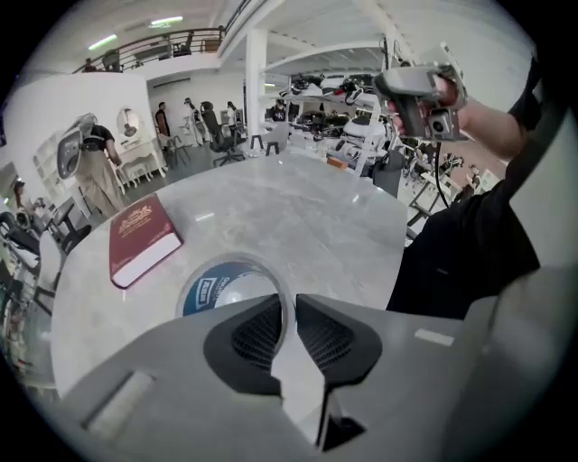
[INFO] viewer distance to the surface at [345, 291]: 20.9 cm
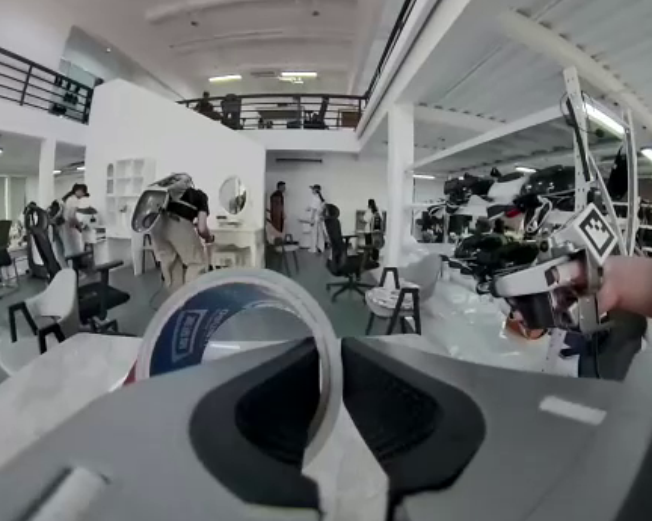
[INFO] viewer distance to the surface at [473, 166]: 191.1 cm
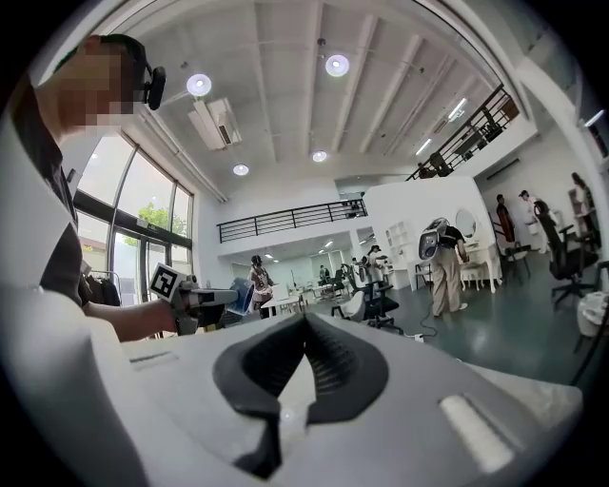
[INFO] viewer distance to the surface at [294, 114]: 412.0 cm
